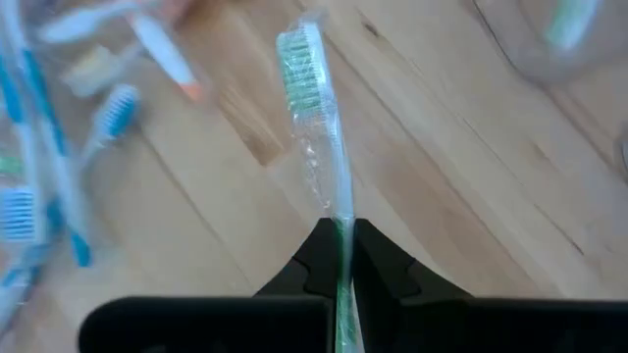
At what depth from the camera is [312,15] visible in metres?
0.19

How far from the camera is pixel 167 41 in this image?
0.18m

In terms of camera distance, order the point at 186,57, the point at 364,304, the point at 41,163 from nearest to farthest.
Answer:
the point at 364,304 → the point at 41,163 → the point at 186,57

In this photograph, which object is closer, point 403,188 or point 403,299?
point 403,299

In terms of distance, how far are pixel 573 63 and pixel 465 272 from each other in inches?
5.06

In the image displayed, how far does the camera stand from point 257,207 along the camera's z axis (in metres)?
0.18

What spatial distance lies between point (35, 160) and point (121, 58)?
0.07 metres

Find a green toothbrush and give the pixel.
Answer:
(321,147)

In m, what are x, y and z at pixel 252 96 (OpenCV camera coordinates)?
(-0.036, -0.048, 0.188)

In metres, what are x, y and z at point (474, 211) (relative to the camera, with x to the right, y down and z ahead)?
(0.089, 0.018, 0.175)

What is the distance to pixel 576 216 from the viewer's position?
17.3cm

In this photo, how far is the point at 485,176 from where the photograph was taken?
0.18 metres

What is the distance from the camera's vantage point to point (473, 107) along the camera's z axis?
0.18 meters

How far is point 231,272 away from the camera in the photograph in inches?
6.88

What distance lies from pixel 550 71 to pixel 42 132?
28.3 centimetres

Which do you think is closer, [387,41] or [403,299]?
[403,299]

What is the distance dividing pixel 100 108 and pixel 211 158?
7.1 cm

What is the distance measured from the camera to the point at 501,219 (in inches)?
6.85
